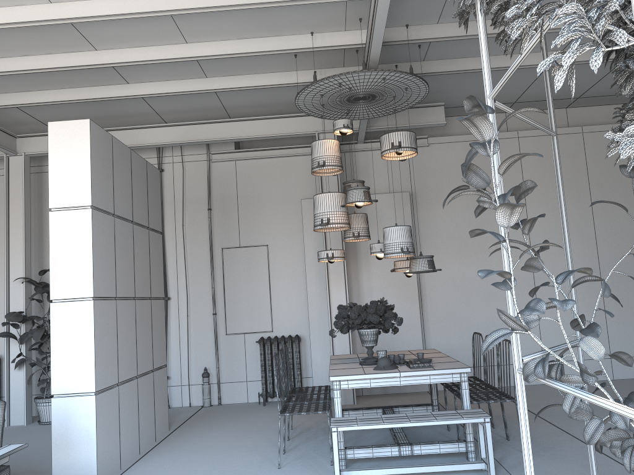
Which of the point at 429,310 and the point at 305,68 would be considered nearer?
the point at 305,68

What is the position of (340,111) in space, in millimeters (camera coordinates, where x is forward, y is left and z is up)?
(6511, -283, 1501)

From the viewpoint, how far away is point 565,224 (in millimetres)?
2885

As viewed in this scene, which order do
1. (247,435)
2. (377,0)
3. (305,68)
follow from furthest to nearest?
(305,68) → (247,435) → (377,0)

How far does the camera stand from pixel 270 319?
836 centimetres

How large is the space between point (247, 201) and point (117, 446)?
4.33 m

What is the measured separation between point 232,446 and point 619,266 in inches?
246

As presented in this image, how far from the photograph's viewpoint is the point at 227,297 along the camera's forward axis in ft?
27.6

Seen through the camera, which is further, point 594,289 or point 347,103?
point 594,289

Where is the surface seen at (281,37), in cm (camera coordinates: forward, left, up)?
(595, 39, 217)

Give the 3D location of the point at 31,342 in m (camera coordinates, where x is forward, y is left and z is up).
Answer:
(8.44, 4.38, -1.61)

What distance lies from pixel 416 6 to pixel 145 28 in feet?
9.05

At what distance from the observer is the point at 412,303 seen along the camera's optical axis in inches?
321

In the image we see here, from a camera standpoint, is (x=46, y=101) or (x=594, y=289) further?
(x=594, y=289)

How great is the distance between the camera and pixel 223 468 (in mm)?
4986

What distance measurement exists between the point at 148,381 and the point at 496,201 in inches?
202

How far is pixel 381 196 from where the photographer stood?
8.34 m

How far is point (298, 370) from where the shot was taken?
26.0 feet

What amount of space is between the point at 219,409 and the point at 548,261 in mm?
5361

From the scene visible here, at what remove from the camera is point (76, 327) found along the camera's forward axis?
4.81 metres

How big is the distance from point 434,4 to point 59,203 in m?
4.09

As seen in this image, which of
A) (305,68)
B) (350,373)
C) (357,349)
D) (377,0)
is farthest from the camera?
(357,349)

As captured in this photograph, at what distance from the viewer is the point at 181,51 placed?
19.6ft
